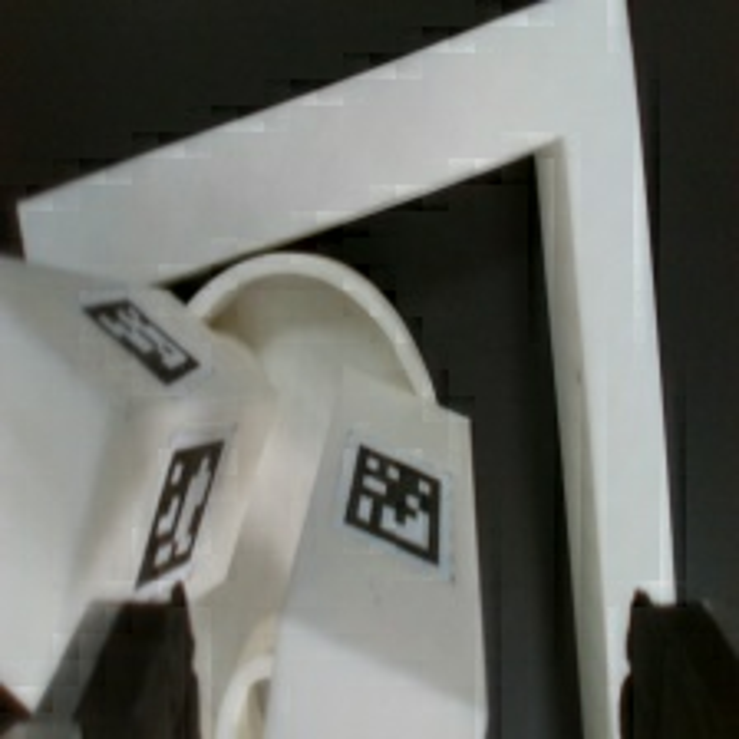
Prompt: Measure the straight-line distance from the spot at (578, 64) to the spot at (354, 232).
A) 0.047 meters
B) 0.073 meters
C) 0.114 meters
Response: B) 0.073 meters

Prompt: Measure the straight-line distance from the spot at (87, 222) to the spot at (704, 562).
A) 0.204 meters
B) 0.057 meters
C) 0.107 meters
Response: A) 0.204 meters

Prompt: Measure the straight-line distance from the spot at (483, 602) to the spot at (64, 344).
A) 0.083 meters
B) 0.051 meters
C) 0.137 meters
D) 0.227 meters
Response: C) 0.137 meters

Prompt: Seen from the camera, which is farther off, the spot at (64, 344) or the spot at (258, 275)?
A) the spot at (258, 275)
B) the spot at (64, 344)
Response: A) the spot at (258, 275)

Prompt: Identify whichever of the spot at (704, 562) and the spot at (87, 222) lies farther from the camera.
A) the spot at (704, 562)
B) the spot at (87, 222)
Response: A) the spot at (704, 562)

